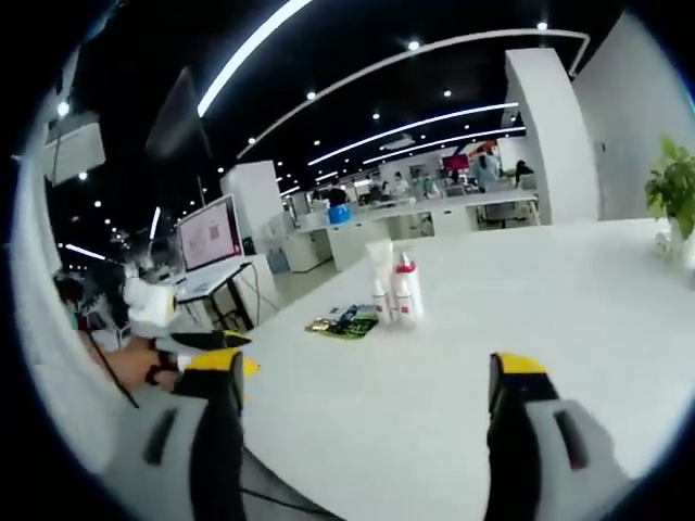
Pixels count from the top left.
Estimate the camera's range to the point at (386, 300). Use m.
0.298 metres
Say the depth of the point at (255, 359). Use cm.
37.9 centimetres
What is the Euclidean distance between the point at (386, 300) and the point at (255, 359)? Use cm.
29.1 centimetres
